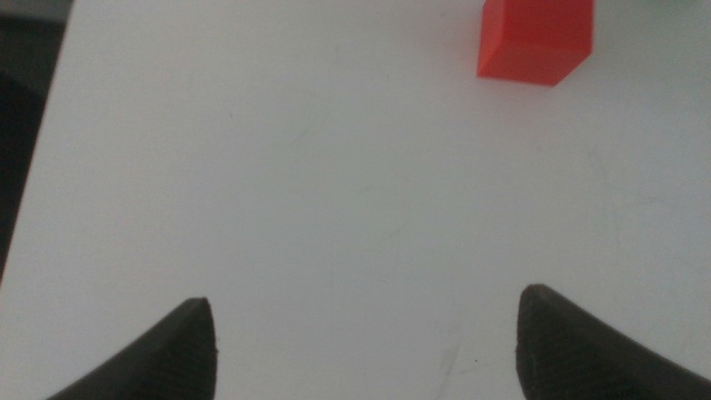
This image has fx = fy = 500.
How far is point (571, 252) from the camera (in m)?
0.306
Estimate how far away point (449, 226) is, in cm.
30.5
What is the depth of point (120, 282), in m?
0.296
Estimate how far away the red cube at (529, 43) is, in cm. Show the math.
Physical size ≈ 6.4 cm
Edges: (480, 43), (592, 43)
Size in the image = 592 - 480 = 112 px
Depth = focal length * physical size / size in the image = 500 * 6.4 / 112 = 28.6 cm
